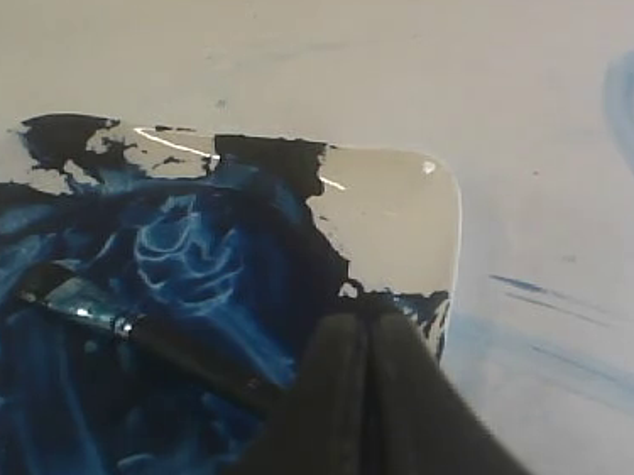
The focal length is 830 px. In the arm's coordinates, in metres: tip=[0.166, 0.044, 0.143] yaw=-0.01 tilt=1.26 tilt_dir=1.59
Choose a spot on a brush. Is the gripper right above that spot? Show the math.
Brush: pixel (151, 333)
Where the gripper would land: below the picture
Error right in the picture ≈ -0.086 m
Error up in the picture ≈ 0.131 m
Picture right, in the arm's axes = (cos(yaw), sin(yaw)) = (cos(-0.01), sin(-0.01)) = (1.000, -0.010)
Picture up, in the arm's axes = (-sin(yaw), cos(yaw)) = (0.010, 1.000)
Move = error right * picture right + error up * picture up = -0.086 * (1.000, -0.010) + 0.131 * (0.010, 1.000) = (-0.085, 0.132) m
Target = tip + move = (0.166, 0.044) + (-0.085, 0.132) = (0.081, 0.176) m
Distance to move = sqrt((-0.085)^2 + 0.132^2) = 0.157 m
Lined up (within 0.02 m)? 0.157 >= 0.02, so no
